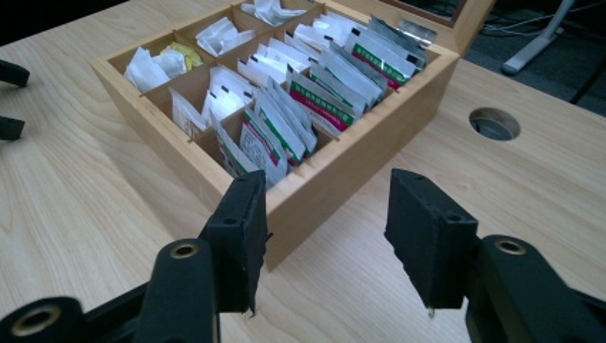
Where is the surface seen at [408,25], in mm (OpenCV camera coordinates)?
(98, -137, 288)

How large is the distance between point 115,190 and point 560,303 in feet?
1.007

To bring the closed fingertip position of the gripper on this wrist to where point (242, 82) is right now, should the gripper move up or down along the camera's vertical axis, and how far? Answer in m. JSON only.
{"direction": "up", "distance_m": 0.079}

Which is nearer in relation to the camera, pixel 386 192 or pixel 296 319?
pixel 296 319

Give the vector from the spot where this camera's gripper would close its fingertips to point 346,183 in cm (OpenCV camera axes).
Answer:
(2.5, 0.3, 12.8)

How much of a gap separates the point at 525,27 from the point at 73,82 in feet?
7.044

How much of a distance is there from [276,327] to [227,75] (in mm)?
197

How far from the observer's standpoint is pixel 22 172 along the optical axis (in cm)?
29.1

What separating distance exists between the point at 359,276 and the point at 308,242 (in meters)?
0.046

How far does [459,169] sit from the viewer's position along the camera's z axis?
0.284 m

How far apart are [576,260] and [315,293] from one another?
197mm

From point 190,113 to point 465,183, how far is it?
0.238 metres

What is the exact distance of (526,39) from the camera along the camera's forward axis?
164.3 cm

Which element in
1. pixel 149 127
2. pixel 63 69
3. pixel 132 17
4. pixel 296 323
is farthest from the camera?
pixel 132 17

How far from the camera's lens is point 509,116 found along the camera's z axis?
327 millimetres

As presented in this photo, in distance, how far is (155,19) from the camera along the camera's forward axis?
1.529 ft

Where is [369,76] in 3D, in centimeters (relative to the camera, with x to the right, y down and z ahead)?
(5.0, -7.1, 23.3)

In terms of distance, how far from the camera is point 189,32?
0.307 metres

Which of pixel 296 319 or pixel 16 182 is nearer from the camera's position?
pixel 296 319

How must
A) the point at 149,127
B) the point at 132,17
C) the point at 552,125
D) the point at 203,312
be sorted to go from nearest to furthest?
the point at 203,312, the point at 149,127, the point at 552,125, the point at 132,17

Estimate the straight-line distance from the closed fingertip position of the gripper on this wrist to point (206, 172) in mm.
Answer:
106

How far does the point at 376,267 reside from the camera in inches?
9.04

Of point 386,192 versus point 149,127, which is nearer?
point 149,127

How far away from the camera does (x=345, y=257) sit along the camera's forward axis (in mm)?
235

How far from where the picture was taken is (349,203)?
0.264m

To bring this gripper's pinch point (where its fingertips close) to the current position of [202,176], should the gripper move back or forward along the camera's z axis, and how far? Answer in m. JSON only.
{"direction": "forward", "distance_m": 0.084}

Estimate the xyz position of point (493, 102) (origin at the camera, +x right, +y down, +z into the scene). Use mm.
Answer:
(210, -76, 339)
